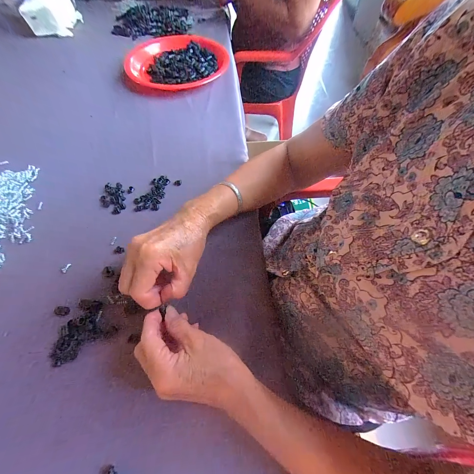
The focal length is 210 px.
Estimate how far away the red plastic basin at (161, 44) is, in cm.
54.7
